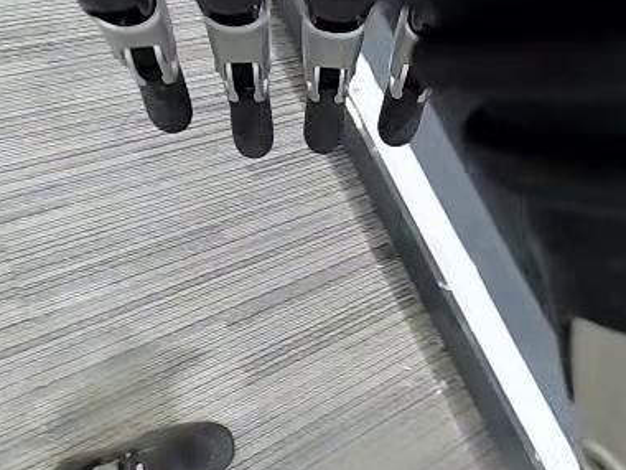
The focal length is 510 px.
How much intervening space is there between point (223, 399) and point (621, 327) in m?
0.549

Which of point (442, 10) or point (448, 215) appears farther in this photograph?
point (448, 215)

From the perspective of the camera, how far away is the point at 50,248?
57.4cm

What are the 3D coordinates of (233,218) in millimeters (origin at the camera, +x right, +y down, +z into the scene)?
(-99, -21, 642)

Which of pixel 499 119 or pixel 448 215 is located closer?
pixel 499 119

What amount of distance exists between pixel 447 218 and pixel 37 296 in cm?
44.0

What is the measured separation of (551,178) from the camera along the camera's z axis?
6.1cm

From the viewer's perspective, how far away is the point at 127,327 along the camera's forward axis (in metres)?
0.569

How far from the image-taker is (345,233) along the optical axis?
67.7cm

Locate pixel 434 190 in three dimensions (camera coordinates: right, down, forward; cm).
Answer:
(12.7, -4.7, 53.7)

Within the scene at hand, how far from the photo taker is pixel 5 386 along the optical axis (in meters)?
0.520

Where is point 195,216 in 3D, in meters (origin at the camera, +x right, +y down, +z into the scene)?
(-0.143, -0.022, 0.630)

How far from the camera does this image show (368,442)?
1.955 ft

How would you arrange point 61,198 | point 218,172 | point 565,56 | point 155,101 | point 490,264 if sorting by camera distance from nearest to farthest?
point 565,56 < point 155,101 < point 490,264 < point 61,198 < point 218,172

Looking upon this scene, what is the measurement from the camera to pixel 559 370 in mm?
520

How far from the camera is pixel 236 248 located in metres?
0.631

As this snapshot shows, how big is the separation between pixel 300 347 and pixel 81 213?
296 mm

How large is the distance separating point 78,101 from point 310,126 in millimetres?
553

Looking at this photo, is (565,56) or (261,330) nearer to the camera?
(565,56)

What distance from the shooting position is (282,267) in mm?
639

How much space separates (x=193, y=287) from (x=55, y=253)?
153 mm

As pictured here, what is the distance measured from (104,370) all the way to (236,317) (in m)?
0.148

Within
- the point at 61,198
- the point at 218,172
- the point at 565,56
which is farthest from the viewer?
the point at 218,172
